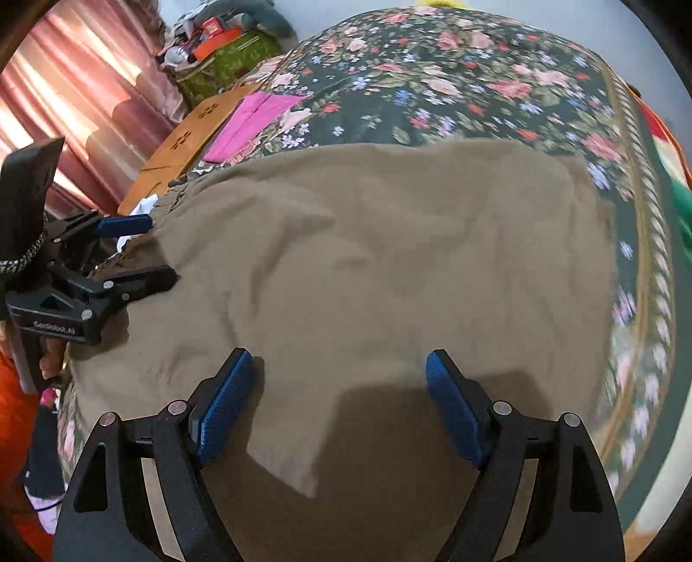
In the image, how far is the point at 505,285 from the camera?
117mm

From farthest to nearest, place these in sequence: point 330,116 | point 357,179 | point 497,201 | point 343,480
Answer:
1. point 330,116
2. point 357,179
3. point 497,201
4. point 343,480

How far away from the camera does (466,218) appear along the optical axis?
0.461 ft

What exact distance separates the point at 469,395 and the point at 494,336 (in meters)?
0.046

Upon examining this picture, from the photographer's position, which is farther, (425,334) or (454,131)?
(454,131)

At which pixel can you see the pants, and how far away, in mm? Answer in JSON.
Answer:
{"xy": [389, 260], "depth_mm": 135}

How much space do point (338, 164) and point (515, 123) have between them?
21.8 centimetres

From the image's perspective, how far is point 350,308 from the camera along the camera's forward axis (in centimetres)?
12.6

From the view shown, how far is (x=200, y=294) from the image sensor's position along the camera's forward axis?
0.138 meters

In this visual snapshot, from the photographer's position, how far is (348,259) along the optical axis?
138mm

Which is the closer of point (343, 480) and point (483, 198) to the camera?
point (343, 480)

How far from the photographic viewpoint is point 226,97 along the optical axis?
62.3 centimetres

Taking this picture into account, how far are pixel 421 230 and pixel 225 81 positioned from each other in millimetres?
1587

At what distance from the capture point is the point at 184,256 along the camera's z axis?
0.156 meters

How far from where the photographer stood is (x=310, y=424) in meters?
0.098

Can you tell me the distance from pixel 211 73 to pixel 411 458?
171.1 cm

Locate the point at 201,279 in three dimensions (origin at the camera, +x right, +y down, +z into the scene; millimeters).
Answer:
(-81, -4, 144)

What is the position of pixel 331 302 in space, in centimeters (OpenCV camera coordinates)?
(-0.4, 0.8, 12.8)
